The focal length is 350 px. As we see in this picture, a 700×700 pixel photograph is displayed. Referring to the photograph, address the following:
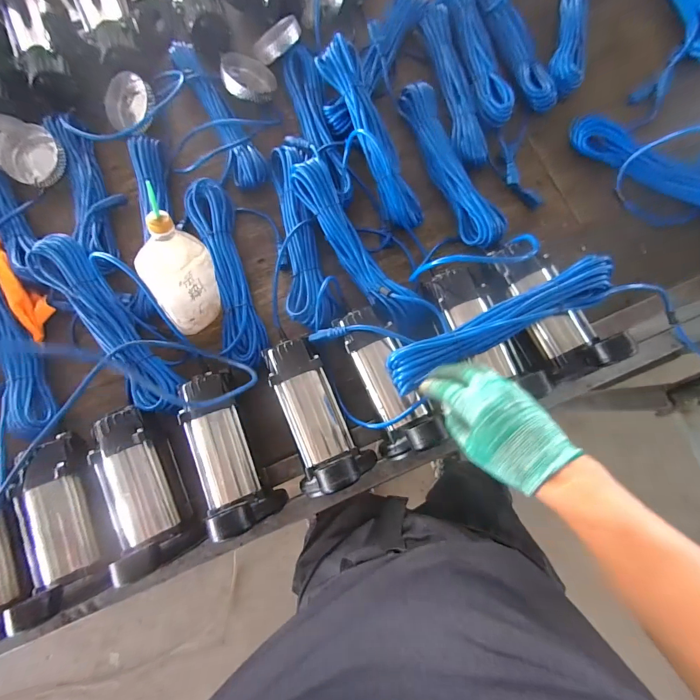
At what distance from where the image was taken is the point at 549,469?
1.035 ft

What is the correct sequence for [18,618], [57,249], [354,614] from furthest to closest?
1. [57,249]
2. [18,618]
3. [354,614]

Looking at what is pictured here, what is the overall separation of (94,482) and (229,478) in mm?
195

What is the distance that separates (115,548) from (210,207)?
1.854 feet

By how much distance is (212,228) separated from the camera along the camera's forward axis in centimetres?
64.4

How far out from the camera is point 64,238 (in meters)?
0.586

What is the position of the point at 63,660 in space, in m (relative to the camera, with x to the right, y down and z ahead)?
(-1.049, 1.138, 1.295)

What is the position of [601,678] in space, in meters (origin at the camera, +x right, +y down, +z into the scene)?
(0.159, 0.208, 0.224)

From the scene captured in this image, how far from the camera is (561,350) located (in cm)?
54.9

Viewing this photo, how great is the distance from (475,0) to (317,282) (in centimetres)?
66.6

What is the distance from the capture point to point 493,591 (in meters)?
0.317

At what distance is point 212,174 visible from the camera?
2.485 ft

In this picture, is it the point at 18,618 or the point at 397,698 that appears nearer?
the point at 397,698

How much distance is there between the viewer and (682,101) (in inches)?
29.36

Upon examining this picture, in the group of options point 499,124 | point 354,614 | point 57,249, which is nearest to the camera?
point 354,614

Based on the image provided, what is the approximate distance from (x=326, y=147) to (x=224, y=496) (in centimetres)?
62.7

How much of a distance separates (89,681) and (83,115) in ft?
6.207

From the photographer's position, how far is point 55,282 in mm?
573

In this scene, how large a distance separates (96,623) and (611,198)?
2125mm

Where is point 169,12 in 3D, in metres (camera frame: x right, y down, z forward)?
(-0.367, -0.684, 0.717)

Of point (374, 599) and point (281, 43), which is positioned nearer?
point (374, 599)

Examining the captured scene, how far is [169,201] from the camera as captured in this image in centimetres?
67.1

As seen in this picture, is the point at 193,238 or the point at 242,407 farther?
the point at 242,407
